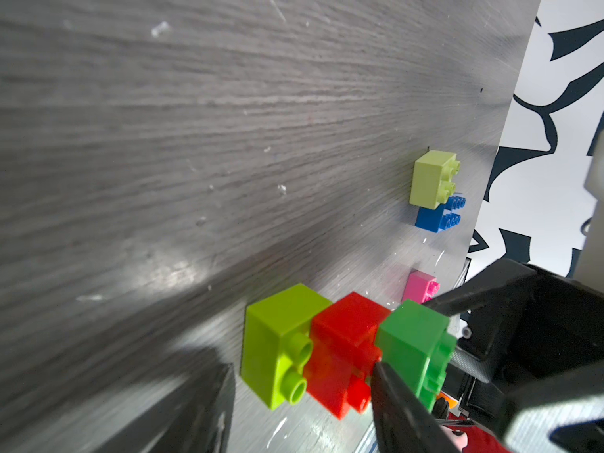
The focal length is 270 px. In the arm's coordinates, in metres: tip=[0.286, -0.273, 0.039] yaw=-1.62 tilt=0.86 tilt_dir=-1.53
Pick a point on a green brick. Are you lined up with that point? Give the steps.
Green brick: pixel (278, 319)
Going straight down, the gripper lands at: (297, 379)
Error right in the image ~ 0.001 m
Error up in the image ~ 0.019 m
Image right, in the arm's axes = (cos(yaw), sin(yaw)) = (cos(-1.62), sin(-1.62)) = (-0.049, -0.999)
Image up, in the arm's axes = (-sin(yaw), cos(yaw)) = (0.999, -0.049)
Move = error right * image right + error up * image up = 0.001 * (-0.049, -0.999) + 0.019 * (0.999, -0.049) = (0.019, -0.002) m
Target = tip + move = (0.286, -0.273) + (0.019, -0.002) = (0.305, -0.275) m
Distance to move = sqrt(0.019**2 + (-0.002)**2) = 0.019 m
Lined up (within 0.02 m)? 0.019 < 0.02, so yes
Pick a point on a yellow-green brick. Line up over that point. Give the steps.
Yellow-green brick: pixel (437, 166)
Going straight down, the gripper lands at: (297, 379)
Error right in the image ~ 0.147 m
Error up in the image ~ 0.049 m
Image right, in the arm's axes = (cos(yaw), sin(yaw)) = (cos(-1.62), sin(-1.62)) = (-0.049, -0.999)
Image up, in the arm's axes = (-sin(yaw), cos(yaw)) = (0.999, -0.049)
Move = error right * image right + error up * image up = 0.147 * (-0.049, -0.999) + 0.049 * (0.999, -0.049) = (0.042, -0.149) m
Target = tip + move = (0.286, -0.273) + (0.042, -0.149) = (0.328, -0.422) m
Distance to move = sqrt(0.042**2 + (-0.149)**2) = 0.155 m
Already lined up (within 0.02 m)? 0.155 >= 0.02, so no
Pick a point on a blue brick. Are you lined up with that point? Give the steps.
Blue brick: pixel (437, 220)
Going straight down, the gripper lands at: (297, 379)
Error right in the image ~ 0.176 m
Error up in the image ~ 0.004 m
Image right, in the arm's axes = (cos(yaw), sin(yaw)) = (cos(-1.62), sin(-1.62)) = (-0.049, -0.999)
Image up, in the arm's axes = (-sin(yaw), cos(yaw)) = (0.999, -0.049)
Move = error right * image right + error up * image up = 0.176 * (-0.049, -0.999) + 0.004 * (0.999, -0.049) = (-0.005, -0.176) m
Target = tip + move = (0.286, -0.273) + (-0.005, -0.176) = (0.281, -0.449) m
Distance to move = sqrt((-0.005)**2 + (-0.176)**2) = 0.176 m
Lined up (within 0.02 m)? 0.176 >= 0.02, so no
